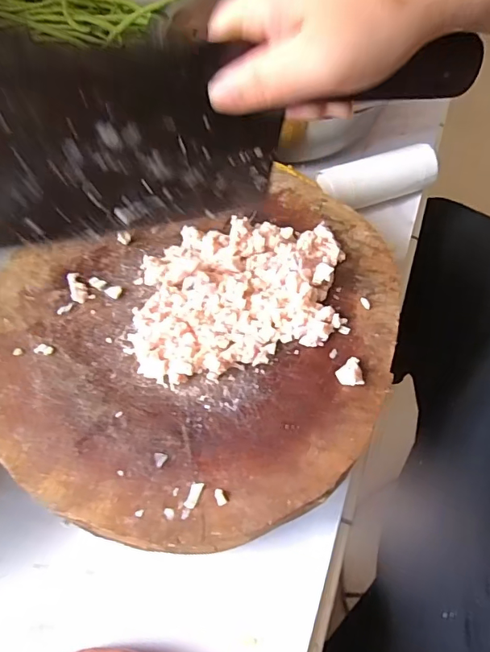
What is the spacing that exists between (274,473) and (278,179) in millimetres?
253

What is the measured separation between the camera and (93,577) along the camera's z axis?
1.094 ft

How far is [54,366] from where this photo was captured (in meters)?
0.322

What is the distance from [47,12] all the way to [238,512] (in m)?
0.726

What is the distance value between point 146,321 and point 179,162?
4.71 inches

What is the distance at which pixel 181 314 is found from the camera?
12.91 inches

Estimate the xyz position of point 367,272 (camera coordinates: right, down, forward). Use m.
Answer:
(0.093, -0.041, 0.359)

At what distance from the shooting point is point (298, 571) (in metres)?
0.339

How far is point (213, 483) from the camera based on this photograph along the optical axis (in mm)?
279

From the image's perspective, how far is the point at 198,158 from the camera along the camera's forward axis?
25.5cm

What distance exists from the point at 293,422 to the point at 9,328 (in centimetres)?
21.1

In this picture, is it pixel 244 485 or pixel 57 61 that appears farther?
pixel 244 485

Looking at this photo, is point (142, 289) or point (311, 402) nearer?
point (311, 402)

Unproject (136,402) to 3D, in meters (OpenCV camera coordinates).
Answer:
(-0.070, 0.050, 0.307)

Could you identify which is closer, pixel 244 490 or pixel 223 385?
pixel 244 490

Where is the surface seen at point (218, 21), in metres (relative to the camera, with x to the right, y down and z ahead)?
(-0.012, -0.134, 0.207)

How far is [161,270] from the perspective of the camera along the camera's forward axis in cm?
34.6

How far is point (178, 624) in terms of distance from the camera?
1.055 ft

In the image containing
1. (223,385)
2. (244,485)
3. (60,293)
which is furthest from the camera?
(60,293)

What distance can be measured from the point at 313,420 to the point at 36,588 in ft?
0.753

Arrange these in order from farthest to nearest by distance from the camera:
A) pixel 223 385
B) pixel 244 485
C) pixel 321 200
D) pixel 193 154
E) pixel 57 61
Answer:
pixel 321 200
pixel 223 385
pixel 244 485
pixel 193 154
pixel 57 61

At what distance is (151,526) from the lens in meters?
0.267

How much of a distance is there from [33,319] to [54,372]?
49 millimetres
